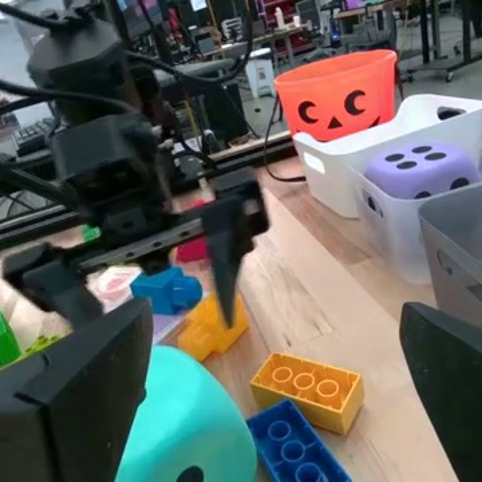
Q1. If sunlight bounced off a mirror at the die located at (422,169) and landed on the yellow brick located at (322,387), which way in the frame would the reflected light travel, right or left?
A1. left

Q2. After spinning the image a full circle, would the yellow brick located at (322,387) lie right or left of centre?
A2. right

Q3. Reading the scene right to left like a line of text, which comes first, the die located at (422,169) or the blue brick located at (297,459)?
A3. the die

Q4. Zoomed in at the top of this image and scrolling down, which of the die located at (422,169) or the yellow brick located at (322,387) comes into view first?
A4. the die

Q5. Under the convention that brightness falls off with distance from the lens in a depth image, which object shows up more brightly, the blue brick located at (297,459) or the die located at (422,169)?
A5. the blue brick

